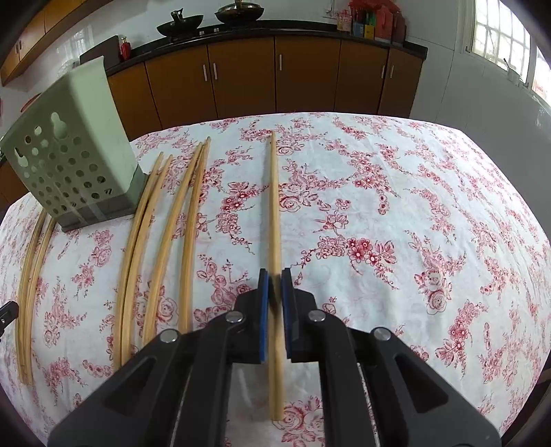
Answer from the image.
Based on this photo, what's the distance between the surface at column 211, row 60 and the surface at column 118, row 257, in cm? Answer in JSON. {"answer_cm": 119.9}
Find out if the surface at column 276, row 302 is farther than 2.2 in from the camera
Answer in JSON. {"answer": true}
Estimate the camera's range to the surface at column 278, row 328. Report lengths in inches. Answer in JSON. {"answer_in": 4.2}
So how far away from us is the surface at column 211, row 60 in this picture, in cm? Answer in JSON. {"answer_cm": 86.2}
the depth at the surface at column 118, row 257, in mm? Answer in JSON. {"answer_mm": 135}
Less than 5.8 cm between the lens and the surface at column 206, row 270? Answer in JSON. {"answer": false}
